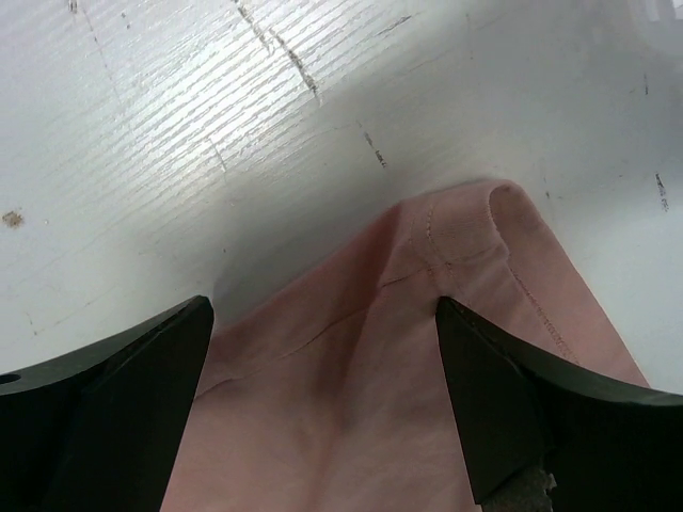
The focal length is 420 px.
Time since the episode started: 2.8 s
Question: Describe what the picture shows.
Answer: A piece of pink fabric with stitched seams lies on a scuffed white surface, with two dark gripper fingers positioned over it.

Question: What depth would a depth sensor at the camera report for the point at <283, 126>? [inches] No need to be exact.
Answer: 5 inches

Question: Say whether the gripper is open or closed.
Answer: The gripper is open.

Question: What's the distance from my viewpoint to the pink t-shirt @ <352, 427>? [inches] No need to be exact.
Answer: 7 inches

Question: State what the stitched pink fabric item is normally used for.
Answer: Most likely wearing as clothing

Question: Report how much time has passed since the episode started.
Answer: 2.8 s

